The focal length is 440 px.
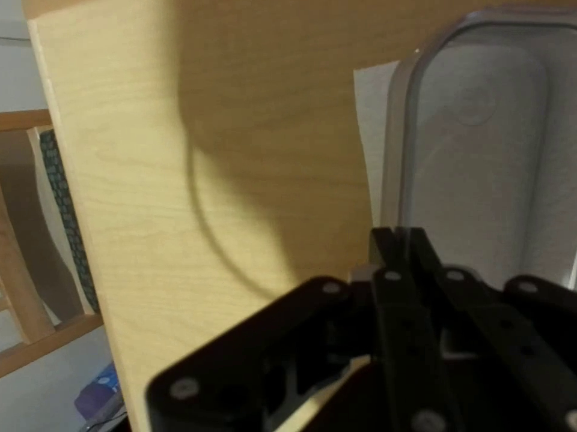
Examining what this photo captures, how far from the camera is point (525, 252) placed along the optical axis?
17.3cm

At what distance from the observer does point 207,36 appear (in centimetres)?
26.3

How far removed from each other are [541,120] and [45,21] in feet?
1.073

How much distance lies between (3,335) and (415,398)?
1065 millimetres

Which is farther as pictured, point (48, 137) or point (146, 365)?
point (48, 137)

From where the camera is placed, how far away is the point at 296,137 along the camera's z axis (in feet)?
0.824

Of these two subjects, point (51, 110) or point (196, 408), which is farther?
point (51, 110)

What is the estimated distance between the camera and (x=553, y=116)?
6.08 inches

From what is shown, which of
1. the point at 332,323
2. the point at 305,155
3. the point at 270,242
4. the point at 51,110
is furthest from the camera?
the point at 51,110

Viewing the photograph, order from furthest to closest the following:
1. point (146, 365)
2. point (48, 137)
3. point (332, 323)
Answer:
point (48, 137), point (146, 365), point (332, 323)

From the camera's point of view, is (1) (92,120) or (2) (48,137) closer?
(1) (92,120)

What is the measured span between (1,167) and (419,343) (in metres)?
1.003

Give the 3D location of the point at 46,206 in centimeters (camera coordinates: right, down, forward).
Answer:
(-50.3, -2.1, 96.4)

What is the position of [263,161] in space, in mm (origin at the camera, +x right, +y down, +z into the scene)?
(-15, -33, 267)

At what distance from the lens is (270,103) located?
0.254 m

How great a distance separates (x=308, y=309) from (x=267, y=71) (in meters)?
0.175

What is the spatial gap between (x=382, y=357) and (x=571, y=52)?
12.9 centimetres

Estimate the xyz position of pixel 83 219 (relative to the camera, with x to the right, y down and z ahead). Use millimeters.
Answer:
(-162, 3, 364)

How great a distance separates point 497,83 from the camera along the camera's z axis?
0.524ft

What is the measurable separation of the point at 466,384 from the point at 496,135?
112mm

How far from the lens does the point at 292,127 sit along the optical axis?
0.251m

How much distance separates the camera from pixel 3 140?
0.882 meters

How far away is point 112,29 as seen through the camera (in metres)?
0.297
